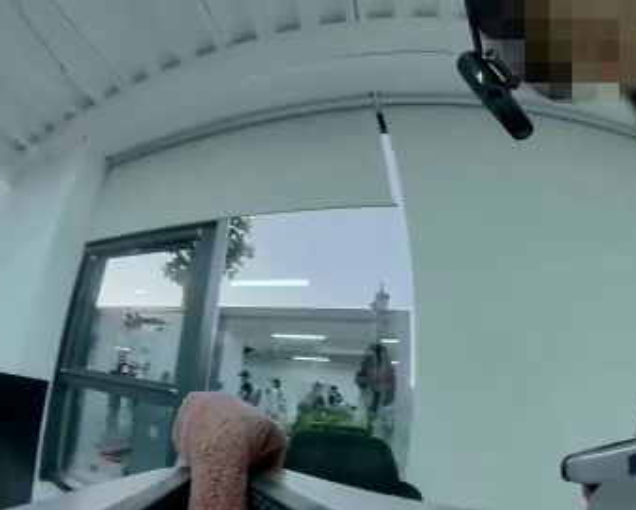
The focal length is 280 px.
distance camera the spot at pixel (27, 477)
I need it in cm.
Around 42.5 cm.

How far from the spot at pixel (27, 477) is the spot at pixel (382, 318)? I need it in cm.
About 147.7 cm.

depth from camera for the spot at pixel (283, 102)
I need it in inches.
Its depth is about 62.3 in.

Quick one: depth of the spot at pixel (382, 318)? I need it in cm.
Somewhere near 111.3 cm.

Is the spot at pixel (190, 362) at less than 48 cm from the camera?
no

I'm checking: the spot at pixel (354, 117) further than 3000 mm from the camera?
no

